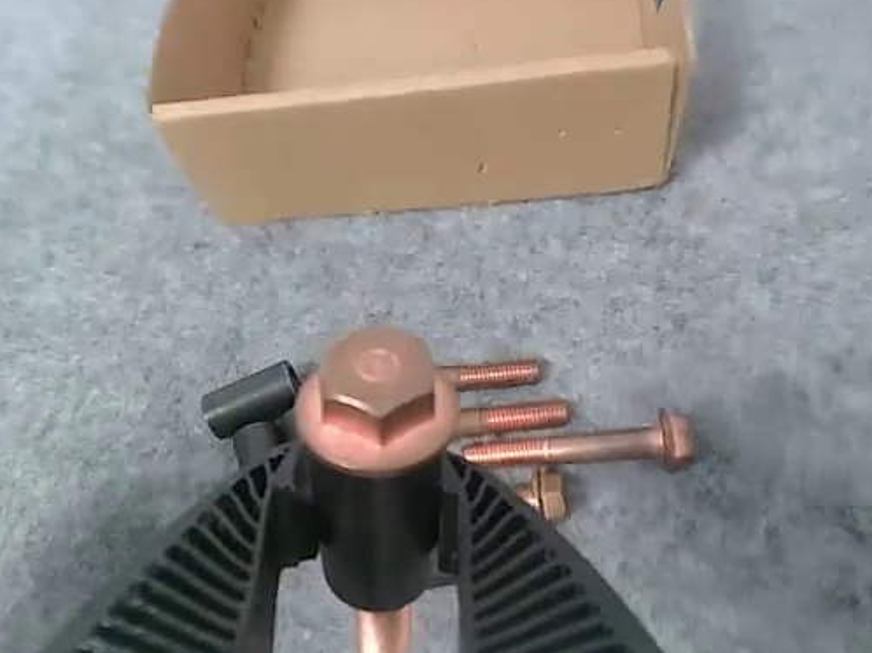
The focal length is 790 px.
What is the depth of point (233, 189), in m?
0.321
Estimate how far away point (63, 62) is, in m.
0.417
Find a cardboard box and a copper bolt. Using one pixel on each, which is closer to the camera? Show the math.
Cardboard box: at (356, 65), depth: about 37.2 cm
Copper bolt: at (668, 442), depth: about 24.8 cm
Compare the depths: 24.8 < 37.2
Closer to the camera: copper bolt
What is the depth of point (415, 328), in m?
0.302
